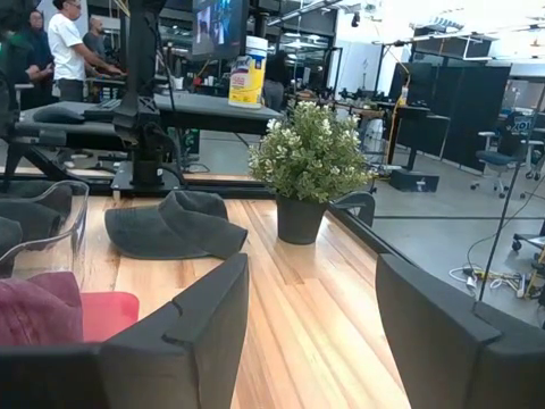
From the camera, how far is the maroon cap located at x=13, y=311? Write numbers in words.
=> Twenty-two centimetres
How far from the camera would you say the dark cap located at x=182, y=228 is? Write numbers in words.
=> Fifty-two centimetres
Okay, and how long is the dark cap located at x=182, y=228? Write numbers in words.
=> Seventeen centimetres
